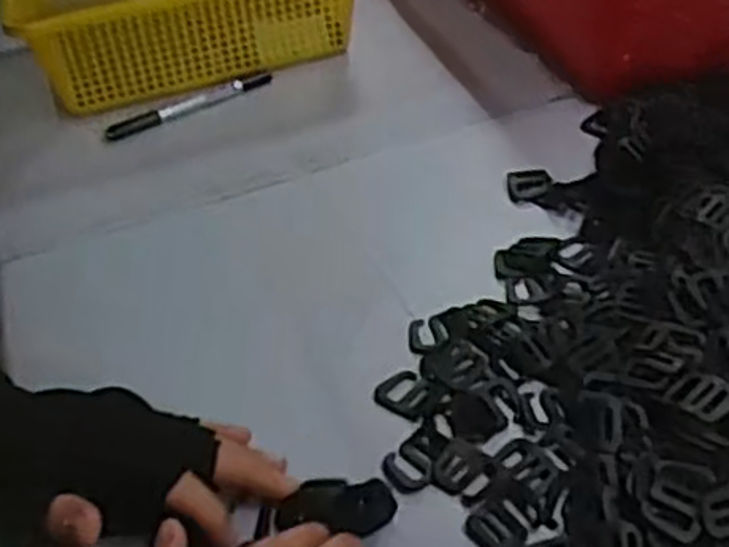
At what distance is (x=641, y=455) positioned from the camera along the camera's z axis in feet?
1.461

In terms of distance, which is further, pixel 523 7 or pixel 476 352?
pixel 523 7

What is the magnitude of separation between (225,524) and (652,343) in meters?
0.221

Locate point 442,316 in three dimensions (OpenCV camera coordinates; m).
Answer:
(0.043, 0.023, 0.547)

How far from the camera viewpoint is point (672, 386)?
464 millimetres

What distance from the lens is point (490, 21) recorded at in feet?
2.649

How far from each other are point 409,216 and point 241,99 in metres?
0.190

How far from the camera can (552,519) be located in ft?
1.449

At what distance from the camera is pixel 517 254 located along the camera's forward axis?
58.1 cm

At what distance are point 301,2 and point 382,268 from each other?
25.5 cm

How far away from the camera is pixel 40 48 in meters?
0.695

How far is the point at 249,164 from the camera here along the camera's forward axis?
680mm

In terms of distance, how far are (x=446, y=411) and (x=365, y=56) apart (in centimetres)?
35.9

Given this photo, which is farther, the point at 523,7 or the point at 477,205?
the point at 523,7

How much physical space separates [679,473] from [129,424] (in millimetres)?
250

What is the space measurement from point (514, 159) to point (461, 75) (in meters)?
0.112

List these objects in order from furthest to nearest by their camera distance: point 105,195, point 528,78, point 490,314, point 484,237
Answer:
1. point 528,78
2. point 105,195
3. point 484,237
4. point 490,314

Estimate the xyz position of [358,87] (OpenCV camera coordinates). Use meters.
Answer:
(-0.004, -0.136, 0.735)

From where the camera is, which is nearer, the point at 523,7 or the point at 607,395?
the point at 607,395

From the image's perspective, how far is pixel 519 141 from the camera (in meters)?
0.673

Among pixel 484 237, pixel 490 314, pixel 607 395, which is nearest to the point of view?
pixel 607 395

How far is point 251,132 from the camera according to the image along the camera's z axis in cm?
70.6

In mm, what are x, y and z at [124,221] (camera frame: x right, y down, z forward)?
(-150, -33, 638)
